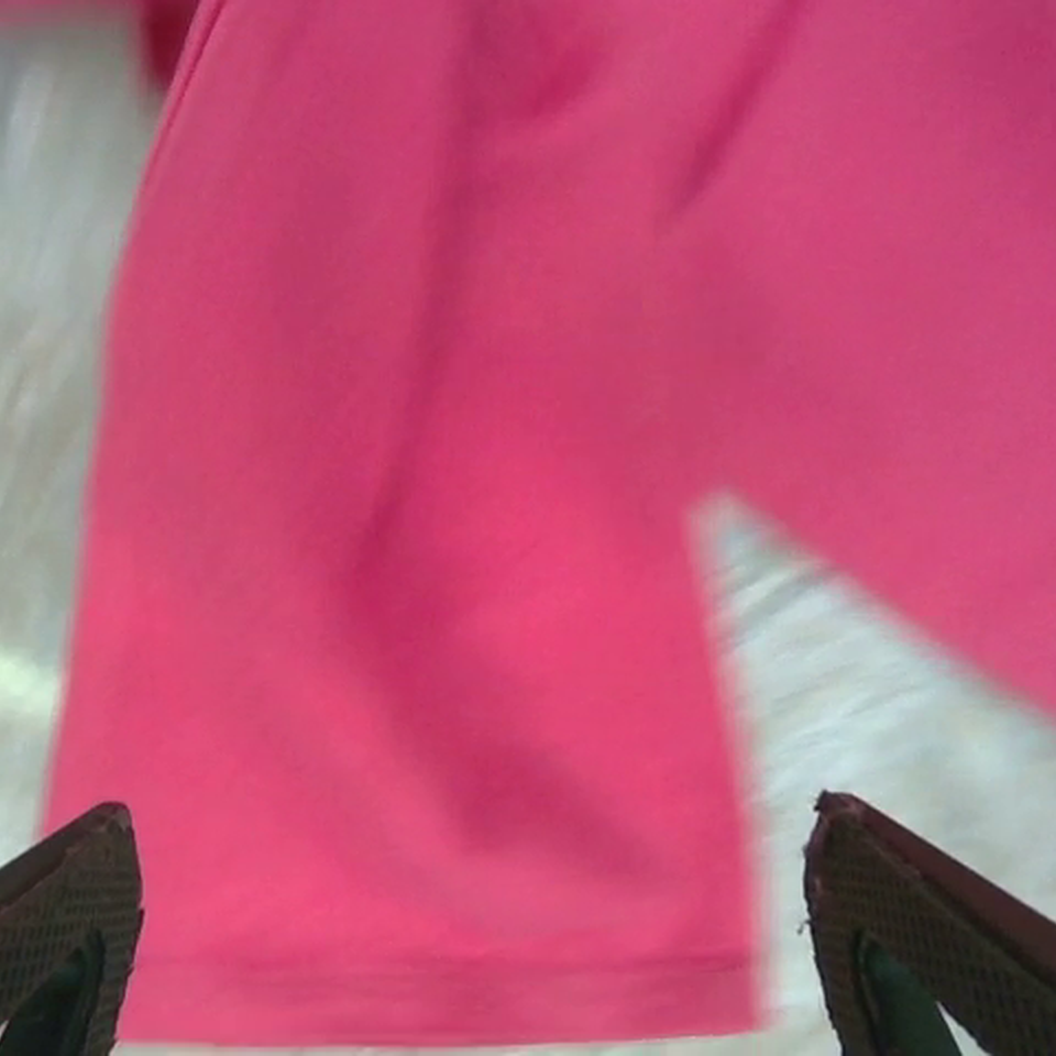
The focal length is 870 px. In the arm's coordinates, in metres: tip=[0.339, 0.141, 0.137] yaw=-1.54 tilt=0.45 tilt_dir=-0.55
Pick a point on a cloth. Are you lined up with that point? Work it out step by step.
Cloth: pixel (496, 280)
Spot straight below the gripper: (336, 630)
Offset right in the image ~ 0.044 m
Offset up in the image ~ 0.091 m
Image right, in the arm's axes = (cos(yaw), sin(yaw)) = (cos(-1.54), sin(-1.54)) = (0.031, -1.000)
Image up, in the arm's axes = (-sin(yaw), cos(yaw)) = (1.000, 0.031)
Move = offset right * image right + offset up * image up = 0.044 * (0.031, -1.000) + 0.091 * (1.000, 0.031) = (0.092, -0.041) m
Goal = tip + move = (0.339, 0.141) + (0.092, -0.041) = (0.431, 0.100) m
Length of the move = sqrt(0.092**2 + (-0.041)**2) = 0.101 m
Lined up (within 0.02 m)? 0.101 >= 0.02, so no
